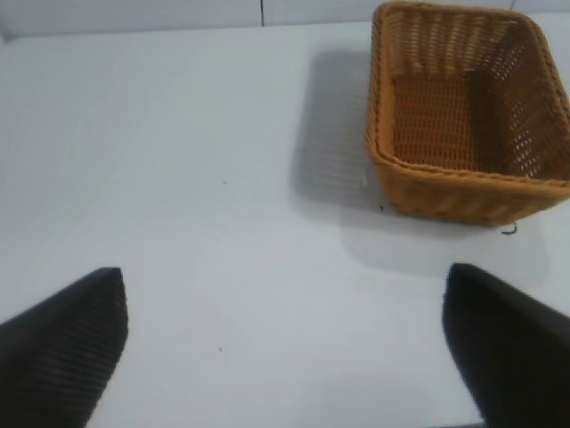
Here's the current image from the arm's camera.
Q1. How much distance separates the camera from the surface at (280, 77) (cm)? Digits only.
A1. 60.8

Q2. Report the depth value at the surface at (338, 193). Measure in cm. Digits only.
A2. 48.7

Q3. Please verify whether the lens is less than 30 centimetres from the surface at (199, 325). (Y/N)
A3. N

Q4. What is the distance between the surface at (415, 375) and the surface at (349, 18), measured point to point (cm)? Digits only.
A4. 52.1

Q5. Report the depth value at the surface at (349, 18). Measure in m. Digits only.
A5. 0.689

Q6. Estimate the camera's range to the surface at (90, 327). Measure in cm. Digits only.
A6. 10.3

